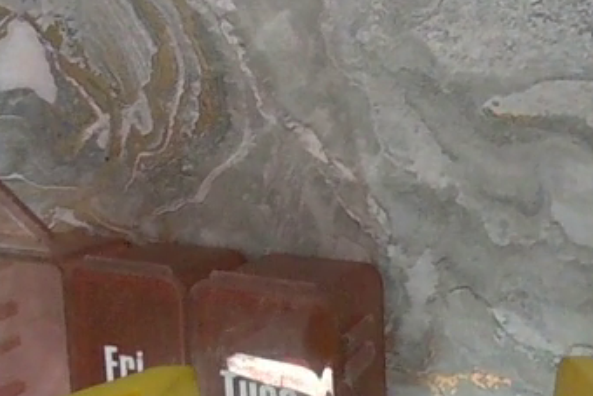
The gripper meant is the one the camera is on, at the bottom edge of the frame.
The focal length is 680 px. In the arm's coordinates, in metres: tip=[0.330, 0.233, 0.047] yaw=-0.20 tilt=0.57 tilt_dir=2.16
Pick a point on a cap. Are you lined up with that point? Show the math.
Cap: at (288, 327)
Where the gripper would land: (447, 327)
Gap right in the picture ≈ -0.018 m
Gap up in the picture ≈ 0.005 m
Picture right, in the arm's axes = (cos(yaw), sin(yaw)) = (cos(-0.20), sin(-0.20)) = (0.980, -0.199)
Picture up, in the arm's axes = (-sin(yaw), cos(yaw)) = (0.199, 0.980)
Move = gap right · picture right + gap up · picture up = -0.018 · (0.980, -0.199) + 0.005 · (0.199, 0.980) = (-0.017, 0.008) m
Goal = tip + move = (0.330, 0.233) + (-0.017, 0.008) = (0.313, 0.241) m
Length of the move = √((-0.017)² + 0.008²) = 0.019 m
Lined up (within 0.02 m)? 0.019 < 0.02, so yes
